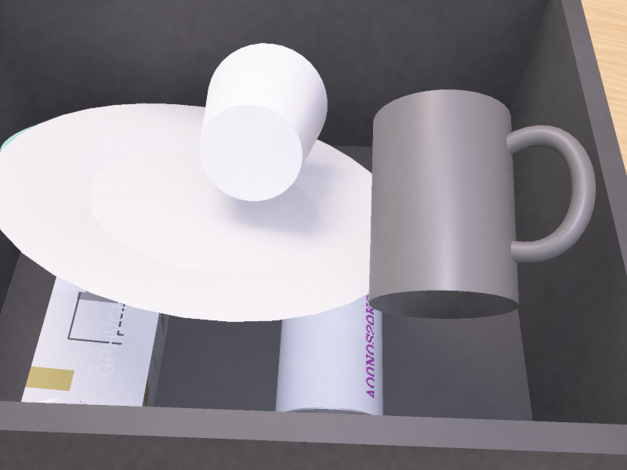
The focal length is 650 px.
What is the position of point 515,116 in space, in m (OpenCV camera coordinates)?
(0.153, -0.090, 0.488)

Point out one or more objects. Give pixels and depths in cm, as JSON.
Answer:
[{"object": "plate", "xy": [174, 227], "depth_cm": 35.6}, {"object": "cup", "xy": [261, 121], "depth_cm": 33.9}, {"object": "mug", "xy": [458, 205], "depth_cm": 28.8}]

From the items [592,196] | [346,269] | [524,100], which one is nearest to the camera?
[592,196]

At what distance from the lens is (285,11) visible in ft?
1.417

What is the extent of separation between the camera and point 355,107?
50.8 centimetres

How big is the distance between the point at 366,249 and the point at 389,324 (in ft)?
0.378

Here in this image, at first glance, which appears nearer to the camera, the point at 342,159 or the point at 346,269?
the point at 346,269

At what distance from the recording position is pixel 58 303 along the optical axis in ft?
1.283

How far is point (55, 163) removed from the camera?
0.373m

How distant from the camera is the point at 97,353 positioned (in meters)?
0.379

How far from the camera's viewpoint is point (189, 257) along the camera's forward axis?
13.24 inches

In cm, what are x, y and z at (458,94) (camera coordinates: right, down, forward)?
(6.8, -6.6, 30.4)

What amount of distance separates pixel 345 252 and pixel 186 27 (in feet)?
0.675

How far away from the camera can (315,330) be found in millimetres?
392

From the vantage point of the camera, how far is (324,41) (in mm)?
453

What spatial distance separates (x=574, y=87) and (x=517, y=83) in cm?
11.8

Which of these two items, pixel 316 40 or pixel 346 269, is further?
pixel 316 40

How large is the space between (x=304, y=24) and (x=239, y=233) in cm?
16.6
